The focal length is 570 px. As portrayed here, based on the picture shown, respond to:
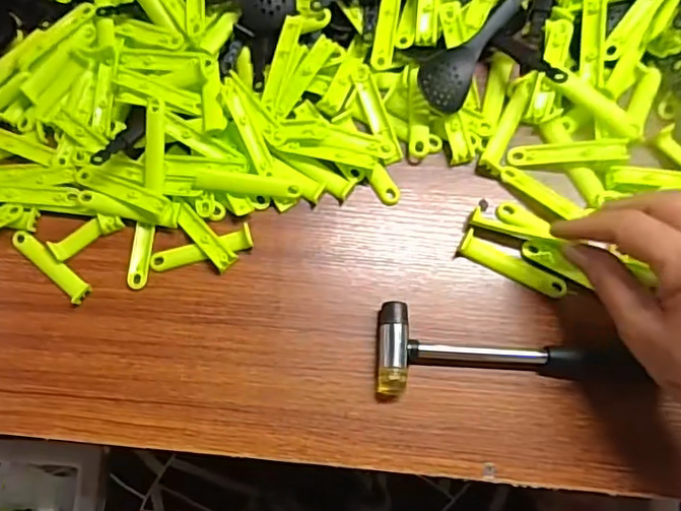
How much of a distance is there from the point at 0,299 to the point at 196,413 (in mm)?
171

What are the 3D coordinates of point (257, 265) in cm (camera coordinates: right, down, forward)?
(-6.1, 0.8, 40.7)

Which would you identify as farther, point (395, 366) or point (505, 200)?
point (505, 200)

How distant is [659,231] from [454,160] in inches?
5.68

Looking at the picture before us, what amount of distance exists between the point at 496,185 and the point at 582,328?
0.115 metres

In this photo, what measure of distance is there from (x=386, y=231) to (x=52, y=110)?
0.272 meters

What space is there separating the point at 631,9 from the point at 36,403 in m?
0.503

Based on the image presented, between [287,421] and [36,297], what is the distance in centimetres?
20.5

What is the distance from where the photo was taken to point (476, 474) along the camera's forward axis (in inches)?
15.02

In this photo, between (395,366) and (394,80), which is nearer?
(395,366)

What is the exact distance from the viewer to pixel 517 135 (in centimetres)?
46.1

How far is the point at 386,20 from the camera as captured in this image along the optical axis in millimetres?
455

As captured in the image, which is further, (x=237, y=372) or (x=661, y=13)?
(x=661, y=13)

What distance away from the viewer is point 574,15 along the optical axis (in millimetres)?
464

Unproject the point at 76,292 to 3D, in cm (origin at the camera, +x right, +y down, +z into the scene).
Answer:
(-18.9, 2.6, 38.6)

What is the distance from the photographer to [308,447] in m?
0.375

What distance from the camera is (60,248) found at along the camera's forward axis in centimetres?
39.9

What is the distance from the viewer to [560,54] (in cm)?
45.7

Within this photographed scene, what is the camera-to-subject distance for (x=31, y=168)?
41.5 centimetres

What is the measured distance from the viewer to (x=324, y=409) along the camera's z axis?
0.384 metres

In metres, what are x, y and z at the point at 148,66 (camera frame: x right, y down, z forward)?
(-0.147, -0.143, 0.432)
